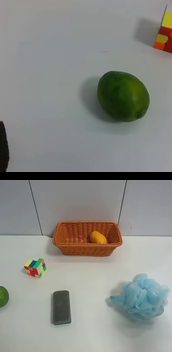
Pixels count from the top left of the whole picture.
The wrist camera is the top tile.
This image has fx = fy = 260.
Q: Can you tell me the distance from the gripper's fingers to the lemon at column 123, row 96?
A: 16.2 cm
